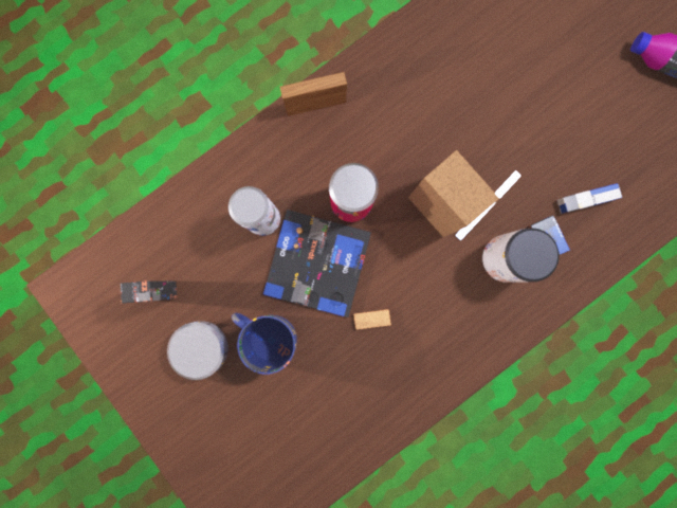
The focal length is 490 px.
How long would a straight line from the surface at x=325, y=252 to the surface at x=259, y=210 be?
15.7 cm

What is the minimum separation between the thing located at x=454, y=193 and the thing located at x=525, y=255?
5.3 cm

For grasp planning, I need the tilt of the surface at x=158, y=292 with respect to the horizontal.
90 deg

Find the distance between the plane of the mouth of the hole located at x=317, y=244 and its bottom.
0.4 cm

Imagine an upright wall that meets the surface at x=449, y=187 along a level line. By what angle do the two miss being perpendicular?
0 deg

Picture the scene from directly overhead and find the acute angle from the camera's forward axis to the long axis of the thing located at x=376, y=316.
83 deg

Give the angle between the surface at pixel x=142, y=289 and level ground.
0 deg

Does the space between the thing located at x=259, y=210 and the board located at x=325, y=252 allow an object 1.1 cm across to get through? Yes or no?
no

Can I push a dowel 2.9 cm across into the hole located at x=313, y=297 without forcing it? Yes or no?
no

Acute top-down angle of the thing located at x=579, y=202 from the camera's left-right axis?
15 deg

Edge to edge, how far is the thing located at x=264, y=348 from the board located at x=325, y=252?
2.6 cm

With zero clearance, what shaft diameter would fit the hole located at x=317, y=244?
3.0 cm

